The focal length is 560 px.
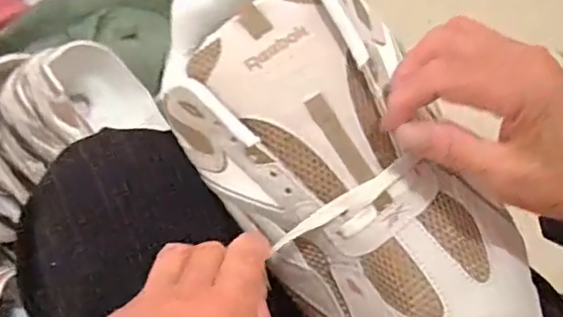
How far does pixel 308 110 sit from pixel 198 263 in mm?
96

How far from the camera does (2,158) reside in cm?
67.1

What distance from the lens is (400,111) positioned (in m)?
0.270

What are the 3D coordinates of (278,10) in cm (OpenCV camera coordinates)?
(-0.1, -7.8, 30.4)

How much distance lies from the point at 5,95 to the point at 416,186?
0.535 meters

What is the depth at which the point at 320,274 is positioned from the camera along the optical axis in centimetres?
31.7

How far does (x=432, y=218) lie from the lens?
29.2 cm

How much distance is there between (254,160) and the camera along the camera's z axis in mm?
300

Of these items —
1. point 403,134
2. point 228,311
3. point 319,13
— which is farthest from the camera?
point 319,13

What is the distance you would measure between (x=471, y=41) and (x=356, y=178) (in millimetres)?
89

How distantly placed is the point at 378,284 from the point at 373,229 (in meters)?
0.030

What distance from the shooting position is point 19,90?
657mm

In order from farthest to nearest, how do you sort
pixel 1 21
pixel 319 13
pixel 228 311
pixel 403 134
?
1. pixel 1 21
2. pixel 319 13
3. pixel 403 134
4. pixel 228 311

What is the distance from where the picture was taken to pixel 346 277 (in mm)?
307

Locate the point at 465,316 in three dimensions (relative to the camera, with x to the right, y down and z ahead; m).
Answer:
(0.091, 0.078, 0.271)

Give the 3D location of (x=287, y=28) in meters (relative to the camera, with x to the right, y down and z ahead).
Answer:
(0.004, -0.069, 0.301)

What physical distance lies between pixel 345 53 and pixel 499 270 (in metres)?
0.141

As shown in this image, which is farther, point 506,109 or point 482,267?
point 482,267

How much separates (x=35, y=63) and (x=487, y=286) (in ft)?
1.895

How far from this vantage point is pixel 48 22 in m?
0.857

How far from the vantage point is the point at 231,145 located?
0.989ft

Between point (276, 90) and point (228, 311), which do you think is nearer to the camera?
point (228, 311)

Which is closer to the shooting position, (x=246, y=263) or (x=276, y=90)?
(x=246, y=263)
